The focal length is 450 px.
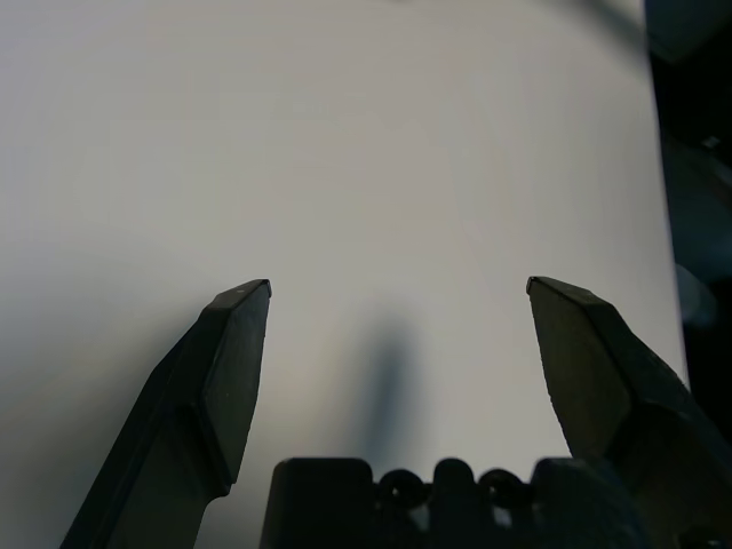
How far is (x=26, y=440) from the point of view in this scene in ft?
0.352

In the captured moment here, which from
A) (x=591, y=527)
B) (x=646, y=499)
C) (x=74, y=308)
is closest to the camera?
(x=591, y=527)

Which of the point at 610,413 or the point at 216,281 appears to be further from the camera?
the point at 216,281

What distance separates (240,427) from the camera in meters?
0.092

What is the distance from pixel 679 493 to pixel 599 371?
2.3cm

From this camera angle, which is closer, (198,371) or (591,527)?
(591,527)

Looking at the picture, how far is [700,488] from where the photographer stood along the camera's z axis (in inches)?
2.54

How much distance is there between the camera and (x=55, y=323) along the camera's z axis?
0.120 meters

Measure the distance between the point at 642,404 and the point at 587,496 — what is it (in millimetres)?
24

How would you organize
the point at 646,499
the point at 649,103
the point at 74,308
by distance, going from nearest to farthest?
the point at 646,499 < the point at 74,308 < the point at 649,103

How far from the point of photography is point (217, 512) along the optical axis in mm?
115

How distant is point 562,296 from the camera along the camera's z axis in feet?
0.339

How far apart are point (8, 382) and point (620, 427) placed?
0.448 ft

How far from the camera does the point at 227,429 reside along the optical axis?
8.4cm

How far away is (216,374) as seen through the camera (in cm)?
8.0

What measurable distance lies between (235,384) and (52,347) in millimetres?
63

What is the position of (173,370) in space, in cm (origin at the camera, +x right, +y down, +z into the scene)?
(-3.4, 1.6, 7.9)

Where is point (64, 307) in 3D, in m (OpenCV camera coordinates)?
(-0.082, 0.008, 0.123)

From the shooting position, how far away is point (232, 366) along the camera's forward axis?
0.089 metres

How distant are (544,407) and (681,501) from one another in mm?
108

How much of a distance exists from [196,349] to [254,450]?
55mm

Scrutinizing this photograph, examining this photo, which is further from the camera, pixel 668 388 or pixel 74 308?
pixel 74 308

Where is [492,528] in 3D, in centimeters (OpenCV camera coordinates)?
(1.5, 3.1, 5.4)
